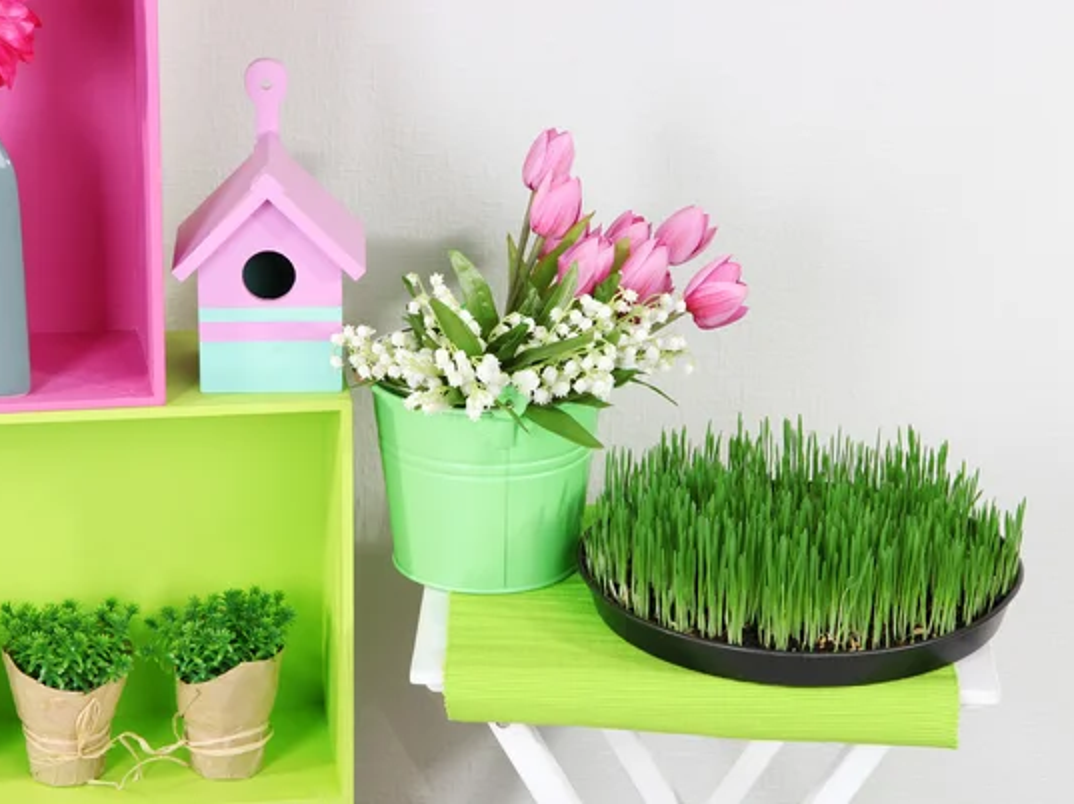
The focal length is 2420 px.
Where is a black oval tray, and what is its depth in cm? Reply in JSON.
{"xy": [795, 661], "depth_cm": 168.3}
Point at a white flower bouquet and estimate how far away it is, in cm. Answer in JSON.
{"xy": [551, 311], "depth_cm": 178.1}
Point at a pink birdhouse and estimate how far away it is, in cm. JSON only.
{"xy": [271, 265], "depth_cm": 192.4}
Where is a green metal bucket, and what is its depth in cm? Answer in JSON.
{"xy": [481, 497], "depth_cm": 180.3}
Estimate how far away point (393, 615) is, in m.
2.138
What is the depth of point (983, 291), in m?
2.077
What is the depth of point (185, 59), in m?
1.976
